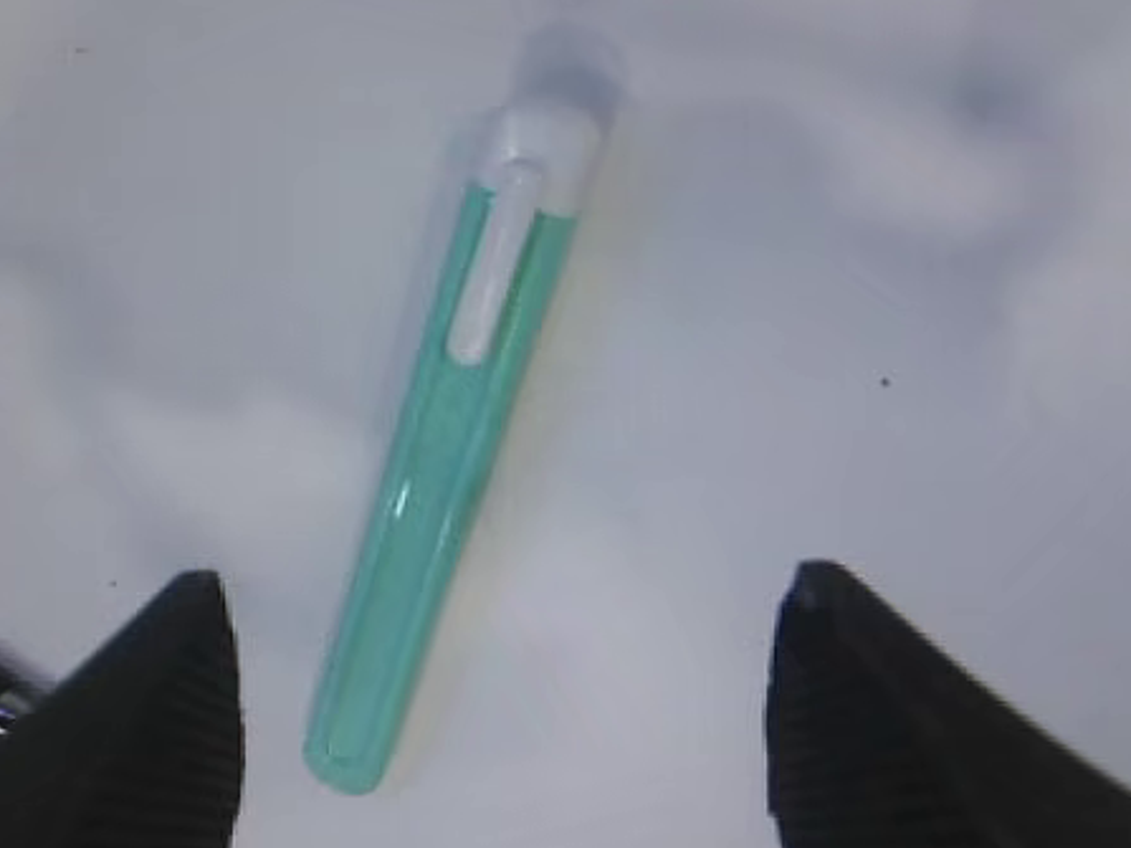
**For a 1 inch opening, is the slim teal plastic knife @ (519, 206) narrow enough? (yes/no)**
yes

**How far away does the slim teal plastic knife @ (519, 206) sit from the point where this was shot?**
0.162 metres

